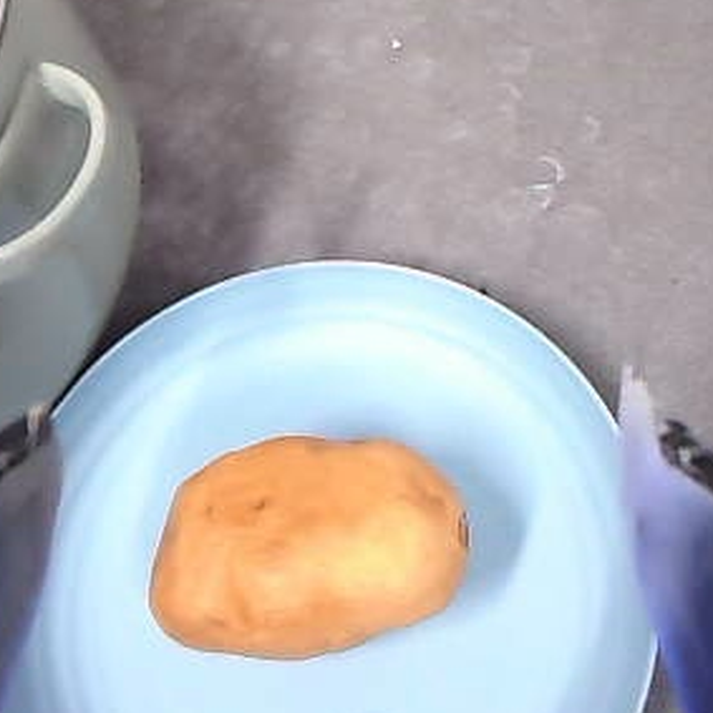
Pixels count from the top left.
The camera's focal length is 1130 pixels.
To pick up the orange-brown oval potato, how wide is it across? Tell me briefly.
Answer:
Roughly 5.6 centimeters.
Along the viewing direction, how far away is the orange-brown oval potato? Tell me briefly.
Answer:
Looks like 30.0 centimeters.
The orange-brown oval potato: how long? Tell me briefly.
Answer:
Around 8.4 centimeters long.
